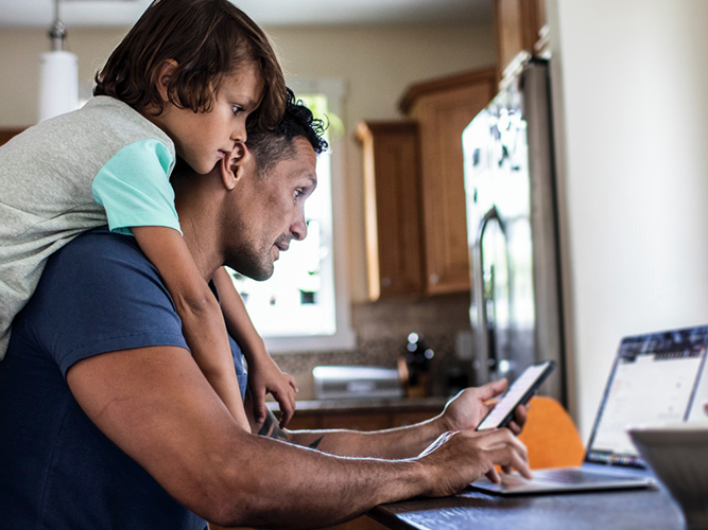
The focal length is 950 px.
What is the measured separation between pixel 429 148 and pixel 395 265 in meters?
0.68

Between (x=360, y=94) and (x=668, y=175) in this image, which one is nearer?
(x=668, y=175)

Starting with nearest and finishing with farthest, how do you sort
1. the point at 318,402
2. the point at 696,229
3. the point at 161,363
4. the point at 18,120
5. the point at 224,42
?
the point at 161,363, the point at 224,42, the point at 696,229, the point at 318,402, the point at 18,120

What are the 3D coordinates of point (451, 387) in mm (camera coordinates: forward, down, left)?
(5013, 646, -515)

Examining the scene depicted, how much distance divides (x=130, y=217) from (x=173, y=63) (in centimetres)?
32

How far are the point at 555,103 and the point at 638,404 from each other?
134 cm

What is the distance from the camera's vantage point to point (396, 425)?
4.25 metres

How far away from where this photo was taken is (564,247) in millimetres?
2809

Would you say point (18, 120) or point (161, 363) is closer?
point (161, 363)

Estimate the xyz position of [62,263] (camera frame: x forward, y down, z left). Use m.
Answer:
(1.09, 0.00, 0.33)

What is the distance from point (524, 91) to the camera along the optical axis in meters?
2.91

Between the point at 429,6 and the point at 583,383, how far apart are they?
326 centimetres

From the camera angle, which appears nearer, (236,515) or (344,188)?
(236,515)

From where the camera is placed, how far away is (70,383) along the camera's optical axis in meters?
1.00

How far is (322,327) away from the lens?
5544 millimetres

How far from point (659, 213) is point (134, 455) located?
2101 millimetres

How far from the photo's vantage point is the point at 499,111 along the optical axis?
3218 millimetres

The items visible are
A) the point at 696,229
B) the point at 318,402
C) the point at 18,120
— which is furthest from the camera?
the point at 18,120

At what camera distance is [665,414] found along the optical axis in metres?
1.67

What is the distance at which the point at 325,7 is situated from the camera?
538cm

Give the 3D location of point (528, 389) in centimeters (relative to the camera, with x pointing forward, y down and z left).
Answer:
(135, 18, -25)

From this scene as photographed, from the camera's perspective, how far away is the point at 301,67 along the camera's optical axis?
567 cm

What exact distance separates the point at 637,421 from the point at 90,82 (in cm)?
445
